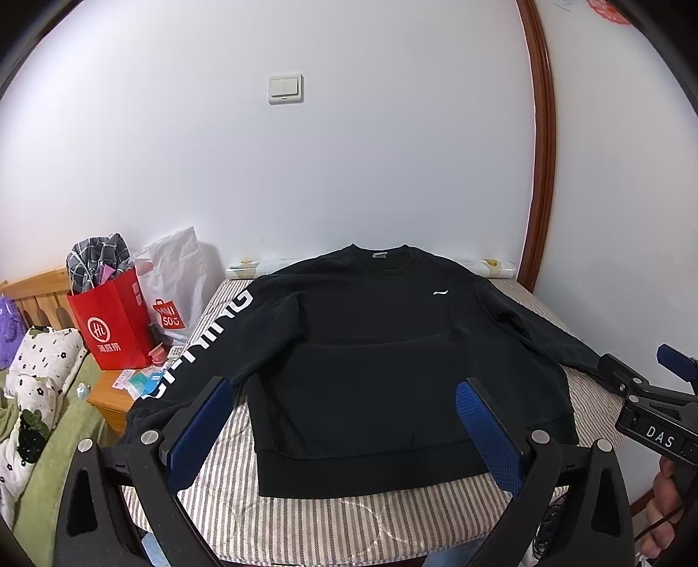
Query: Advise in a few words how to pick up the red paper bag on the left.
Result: Lift it gently, keeping it upright.
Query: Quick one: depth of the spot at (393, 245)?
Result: The distance between the lens and the spot at (393, 245) is 0.752 meters.
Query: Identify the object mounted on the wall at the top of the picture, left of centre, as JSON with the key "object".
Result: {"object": "light switch"}
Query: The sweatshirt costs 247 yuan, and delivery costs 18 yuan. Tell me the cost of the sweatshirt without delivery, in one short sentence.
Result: The sweatshirt costs 247 yuan.
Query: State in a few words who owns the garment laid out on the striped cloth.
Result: Can't tell from the photo.
